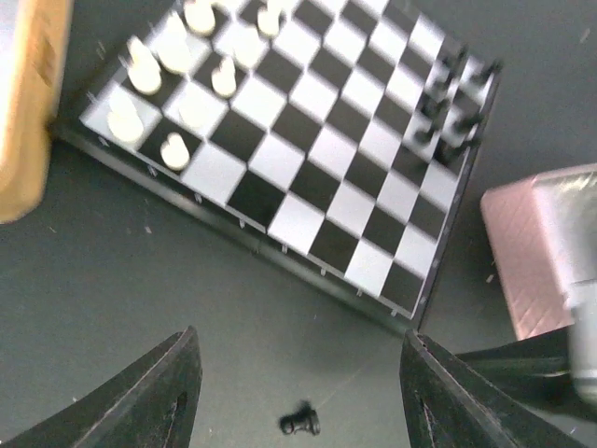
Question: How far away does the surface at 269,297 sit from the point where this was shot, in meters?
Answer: 0.251 m

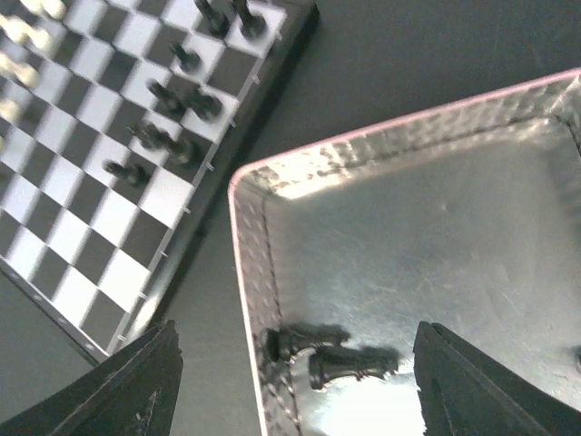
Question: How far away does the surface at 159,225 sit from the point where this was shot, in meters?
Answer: 0.235 m

